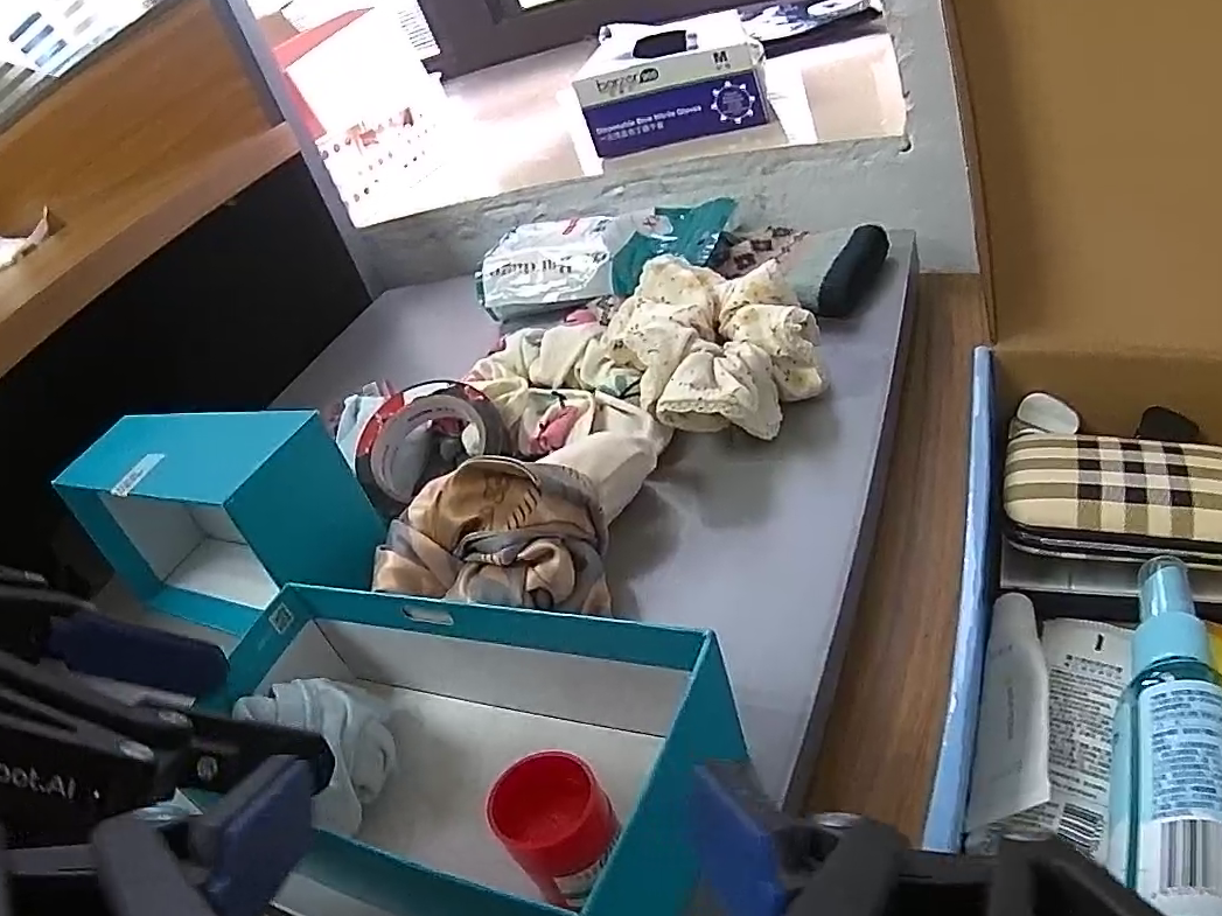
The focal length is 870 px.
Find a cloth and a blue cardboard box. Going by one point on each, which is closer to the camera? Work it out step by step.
Cloth: at (353, 721), depth ≈ 26.6 cm
Blue cardboard box: at (223, 489), depth ≈ 29.8 cm
Comparison: 26.6 < 29.8
Answer: cloth
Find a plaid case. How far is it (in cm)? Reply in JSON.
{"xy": [1080, 495], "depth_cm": 24.2}
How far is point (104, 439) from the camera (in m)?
0.399
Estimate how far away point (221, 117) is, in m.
0.576
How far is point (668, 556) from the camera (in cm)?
31.8
